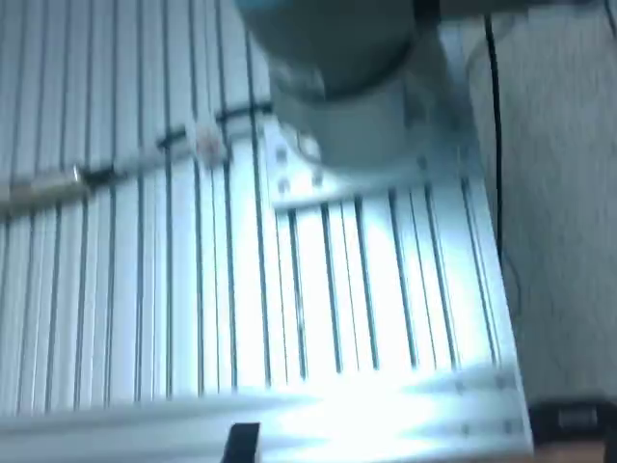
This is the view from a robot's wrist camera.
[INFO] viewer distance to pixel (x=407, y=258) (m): 0.517
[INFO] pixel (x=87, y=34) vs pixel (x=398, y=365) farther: pixel (x=87, y=34)
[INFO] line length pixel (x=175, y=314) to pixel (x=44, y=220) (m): 0.198
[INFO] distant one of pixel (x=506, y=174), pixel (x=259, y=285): pixel (x=506, y=174)
